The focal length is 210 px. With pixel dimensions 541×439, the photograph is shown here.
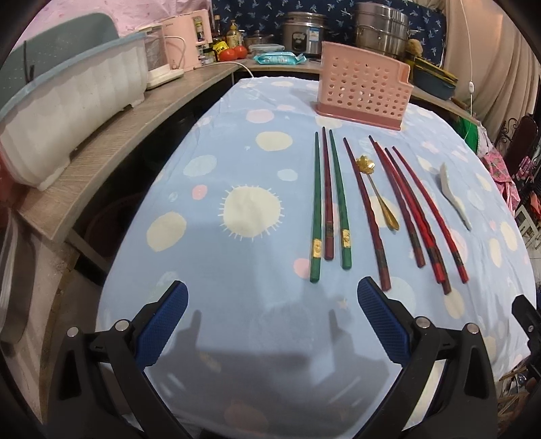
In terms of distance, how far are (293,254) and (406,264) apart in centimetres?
11.5

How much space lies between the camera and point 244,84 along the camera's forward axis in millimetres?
484

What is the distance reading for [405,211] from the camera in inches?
8.21

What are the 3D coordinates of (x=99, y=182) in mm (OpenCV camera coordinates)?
(-225, -49, 200)

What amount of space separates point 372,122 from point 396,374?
1.326 ft

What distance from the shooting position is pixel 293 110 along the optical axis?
35.7 centimetres

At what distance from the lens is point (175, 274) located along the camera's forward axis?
17.0 cm

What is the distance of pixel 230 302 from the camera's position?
0.156 meters

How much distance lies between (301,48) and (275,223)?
980 mm

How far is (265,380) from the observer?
118mm

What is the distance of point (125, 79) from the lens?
273mm

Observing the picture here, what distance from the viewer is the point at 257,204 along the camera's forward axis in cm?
21.6

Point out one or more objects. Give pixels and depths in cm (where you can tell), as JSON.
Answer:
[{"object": "green chopsticks", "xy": [316, 209], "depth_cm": 21.2}, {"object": "gold spoon", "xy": [378, 194], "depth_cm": 22.7}, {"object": "blue dotted tablecloth", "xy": [236, 161], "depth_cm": 26.2}, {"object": "pink perforated utensil holder", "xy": [363, 91], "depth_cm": 29.7}, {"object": "dark red chopsticks", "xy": [372, 225], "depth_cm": 19.7}, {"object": "ceramic spoon", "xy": [451, 197]}]

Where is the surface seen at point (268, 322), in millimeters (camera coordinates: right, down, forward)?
(-2, 79, 146)

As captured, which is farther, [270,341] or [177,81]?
[177,81]

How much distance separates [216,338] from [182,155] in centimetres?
25.0

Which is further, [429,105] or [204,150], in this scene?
[429,105]

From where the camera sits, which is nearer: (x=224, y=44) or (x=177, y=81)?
(x=177, y=81)
